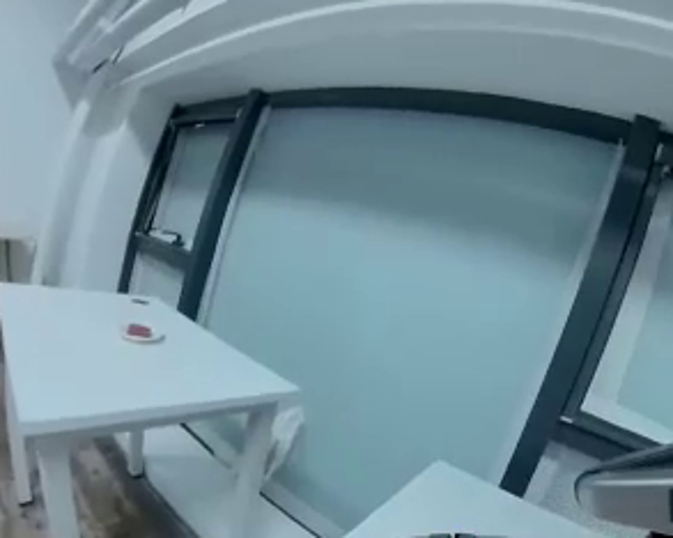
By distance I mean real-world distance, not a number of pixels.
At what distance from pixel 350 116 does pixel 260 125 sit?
21.00 inches

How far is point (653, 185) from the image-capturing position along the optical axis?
68.7 centimetres

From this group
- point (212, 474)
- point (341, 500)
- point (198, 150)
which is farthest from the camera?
point (198, 150)

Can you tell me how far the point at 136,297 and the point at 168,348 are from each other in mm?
542

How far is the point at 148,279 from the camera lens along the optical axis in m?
2.227

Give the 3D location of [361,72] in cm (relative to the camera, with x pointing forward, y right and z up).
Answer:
(126.9, 5.9, 72.0)

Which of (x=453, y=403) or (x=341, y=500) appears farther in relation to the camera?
(x=341, y=500)

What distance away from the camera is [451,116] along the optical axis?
3.801ft

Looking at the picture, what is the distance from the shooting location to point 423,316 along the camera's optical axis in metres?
1.068

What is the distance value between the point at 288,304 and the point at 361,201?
49.6cm

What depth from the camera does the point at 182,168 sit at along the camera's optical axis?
7.266 ft

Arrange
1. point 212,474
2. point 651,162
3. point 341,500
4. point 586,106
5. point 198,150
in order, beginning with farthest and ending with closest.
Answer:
point 198,150 → point 212,474 → point 341,500 → point 586,106 → point 651,162

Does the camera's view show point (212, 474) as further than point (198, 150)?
No

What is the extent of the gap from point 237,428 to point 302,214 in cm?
99.2

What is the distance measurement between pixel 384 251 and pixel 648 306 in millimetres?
844

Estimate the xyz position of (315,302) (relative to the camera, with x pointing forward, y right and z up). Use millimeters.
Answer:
(1353, -80, -124)

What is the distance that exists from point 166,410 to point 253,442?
31.8cm

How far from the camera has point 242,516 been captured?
84.9cm

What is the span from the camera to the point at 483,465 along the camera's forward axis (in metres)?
0.846

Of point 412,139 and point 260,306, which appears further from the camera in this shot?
point 260,306

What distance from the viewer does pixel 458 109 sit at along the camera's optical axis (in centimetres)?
111.4

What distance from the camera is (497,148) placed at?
3.387ft

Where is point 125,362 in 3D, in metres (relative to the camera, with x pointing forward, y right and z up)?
(0.763, -0.487, -0.183)
